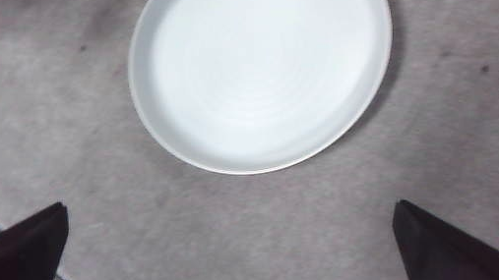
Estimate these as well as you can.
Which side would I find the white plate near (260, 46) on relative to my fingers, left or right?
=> Right
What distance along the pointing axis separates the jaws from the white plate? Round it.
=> 21 centimeters
